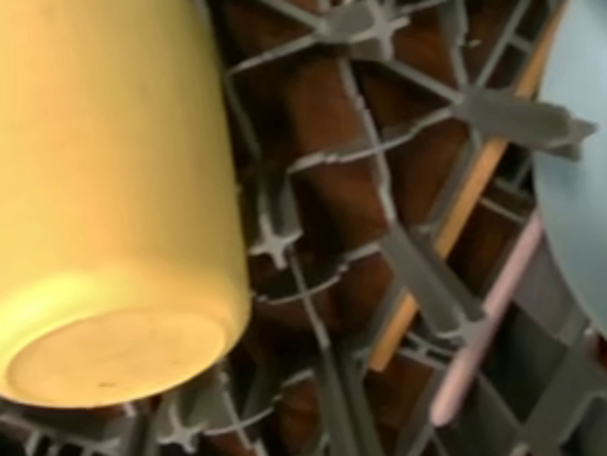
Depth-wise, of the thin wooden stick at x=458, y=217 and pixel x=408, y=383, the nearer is the thin wooden stick at x=458, y=217.
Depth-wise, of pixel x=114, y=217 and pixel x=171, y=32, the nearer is pixel x=114, y=217.
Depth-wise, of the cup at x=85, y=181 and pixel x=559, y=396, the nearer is the cup at x=85, y=181.
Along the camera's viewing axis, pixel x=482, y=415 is 24.0 cm out.
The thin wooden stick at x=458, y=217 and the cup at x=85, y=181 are 13.3 cm apart.
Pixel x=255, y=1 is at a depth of 21.8 cm.
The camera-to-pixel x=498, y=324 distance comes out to 24.8 cm.
